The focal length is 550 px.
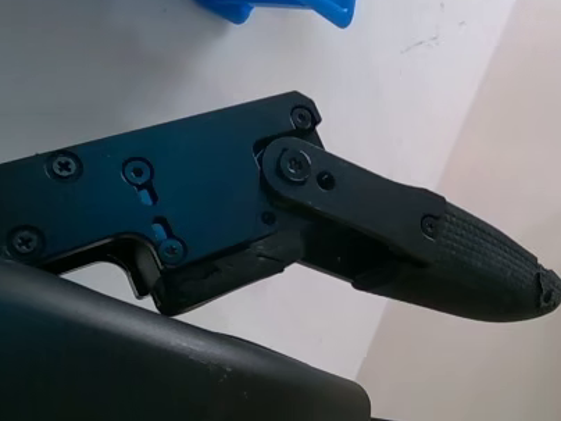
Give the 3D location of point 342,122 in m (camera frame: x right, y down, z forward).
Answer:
(0.047, -0.065, 0.411)

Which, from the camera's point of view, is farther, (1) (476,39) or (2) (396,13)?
(1) (476,39)

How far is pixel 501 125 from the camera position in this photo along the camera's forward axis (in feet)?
3.105

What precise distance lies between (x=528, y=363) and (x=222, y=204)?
27.56 inches

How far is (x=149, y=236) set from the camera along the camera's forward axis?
8.2 cm

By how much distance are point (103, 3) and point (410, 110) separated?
1.101 ft

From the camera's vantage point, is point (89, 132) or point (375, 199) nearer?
point (375, 199)

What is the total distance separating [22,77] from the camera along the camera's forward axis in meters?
0.216

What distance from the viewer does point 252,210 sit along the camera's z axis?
0.289ft

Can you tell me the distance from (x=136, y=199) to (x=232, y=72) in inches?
9.22

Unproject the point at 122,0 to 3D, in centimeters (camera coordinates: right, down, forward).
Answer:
(-6.6, -8.9, 24.4)

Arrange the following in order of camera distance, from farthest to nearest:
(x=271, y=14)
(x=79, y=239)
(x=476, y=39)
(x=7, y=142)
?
1. (x=476, y=39)
2. (x=271, y=14)
3. (x=7, y=142)
4. (x=79, y=239)

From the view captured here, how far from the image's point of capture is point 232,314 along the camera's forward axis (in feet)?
1.109

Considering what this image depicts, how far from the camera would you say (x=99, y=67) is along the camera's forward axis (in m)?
0.240

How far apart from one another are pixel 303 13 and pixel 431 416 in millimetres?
543

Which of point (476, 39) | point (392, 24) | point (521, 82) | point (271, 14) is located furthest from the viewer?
point (521, 82)

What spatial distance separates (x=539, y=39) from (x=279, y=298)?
91.8cm

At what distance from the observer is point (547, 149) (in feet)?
2.874

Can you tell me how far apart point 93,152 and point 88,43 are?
6.72 inches

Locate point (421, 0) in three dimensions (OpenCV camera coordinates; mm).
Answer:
(127, -188, 493)

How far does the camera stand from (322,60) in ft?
1.235

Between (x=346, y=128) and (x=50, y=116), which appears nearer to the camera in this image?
(x=50, y=116)

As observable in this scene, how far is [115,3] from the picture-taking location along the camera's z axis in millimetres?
242
